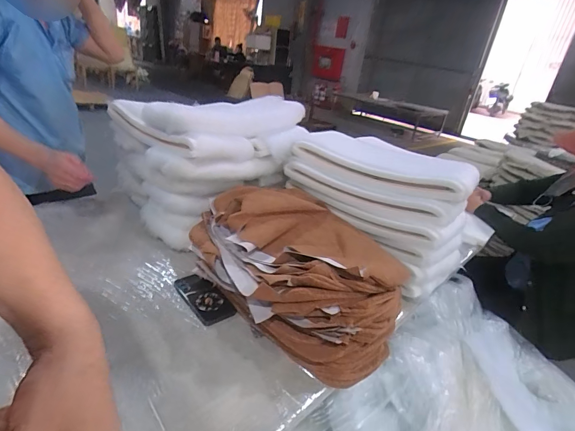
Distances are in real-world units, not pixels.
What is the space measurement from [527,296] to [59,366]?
151.6cm

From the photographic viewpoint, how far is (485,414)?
84.7cm

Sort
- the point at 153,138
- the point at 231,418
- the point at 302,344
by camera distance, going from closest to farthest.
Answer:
the point at 231,418, the point at 302,344, the point at 153,138

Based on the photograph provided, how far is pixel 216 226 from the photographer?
0.783 meters

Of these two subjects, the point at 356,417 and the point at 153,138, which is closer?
the point at 356,417

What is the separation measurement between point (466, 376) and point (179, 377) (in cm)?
69.8

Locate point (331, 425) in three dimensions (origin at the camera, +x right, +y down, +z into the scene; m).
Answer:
(0.103, 0.494, 0.812)

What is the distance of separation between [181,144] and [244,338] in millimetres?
483

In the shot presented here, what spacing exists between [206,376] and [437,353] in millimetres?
597

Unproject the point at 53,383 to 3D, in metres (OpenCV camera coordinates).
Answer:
(-0.167, 0.119, 0.245)

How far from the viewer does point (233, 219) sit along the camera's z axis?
76.8 centimetres

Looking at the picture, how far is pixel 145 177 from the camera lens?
3.164 ft

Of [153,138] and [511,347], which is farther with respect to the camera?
[511,347]

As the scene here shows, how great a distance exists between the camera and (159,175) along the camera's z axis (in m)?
0.900

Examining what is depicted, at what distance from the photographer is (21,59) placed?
0.934 m

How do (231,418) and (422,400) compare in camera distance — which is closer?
(231,418)

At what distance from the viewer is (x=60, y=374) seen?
0.248 metres

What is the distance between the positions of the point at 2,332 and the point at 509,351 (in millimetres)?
1361

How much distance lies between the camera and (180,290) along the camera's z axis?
81.2 centimetres

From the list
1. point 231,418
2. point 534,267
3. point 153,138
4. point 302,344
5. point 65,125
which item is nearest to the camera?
point 231,418

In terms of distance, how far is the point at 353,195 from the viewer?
90.9 cm

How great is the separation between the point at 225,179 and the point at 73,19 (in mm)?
795

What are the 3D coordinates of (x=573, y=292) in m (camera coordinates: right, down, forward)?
(1.011, 0.271, 1.218)
